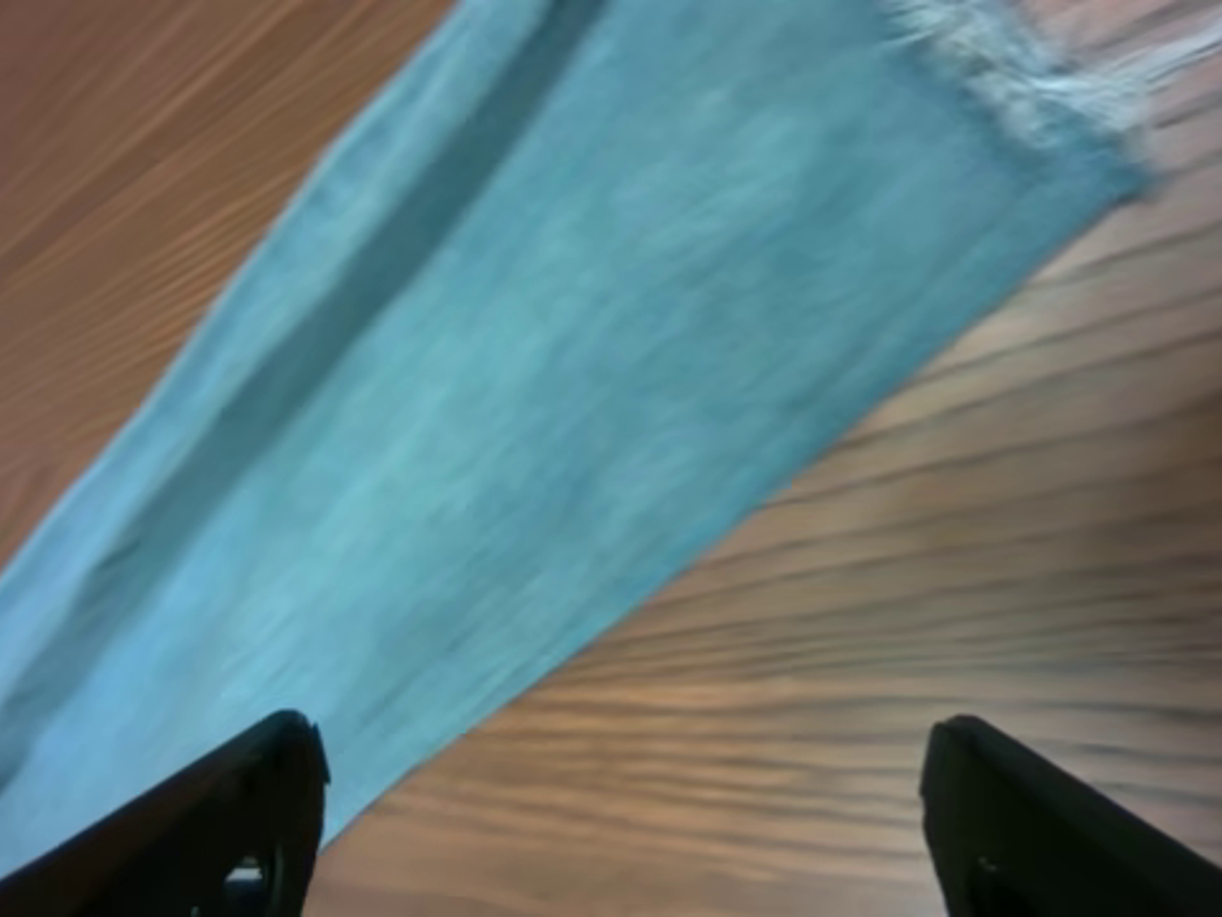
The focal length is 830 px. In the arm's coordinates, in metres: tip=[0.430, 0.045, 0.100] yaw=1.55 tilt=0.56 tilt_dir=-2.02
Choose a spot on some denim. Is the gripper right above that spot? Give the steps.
Denim: pixel (670, 207)
Going straight down, the gripper lands at: (859, 525)
Error right in the image ≈ -0.049 m
Error up in the image ≈ 0.071 m
Image right, in the arm's axes = (cos(yaw), sin(yaw)) = (cos(1.55), sin(1.55)) = (0.021, 1.000)
Image up, in the arm's axes = (-sin(yaw), cos(yaw)) = (-1.000, 0.021)
Move = error right · image right + error up · image up = -0.049 · (0.021, 1.000) + 0.071 · (-1.000, 0.021) = (-0.072, -0.048) m
New position = tip + move = (0.430, 0.045) + (-0.072, -0.048) = (0.358, -0.003) m
Length of the move = √((-0.072)² + (-0.048)²) = 0.087 m
Lined up (within 0.02 m)? 0.087 ≥ 0.02, so no
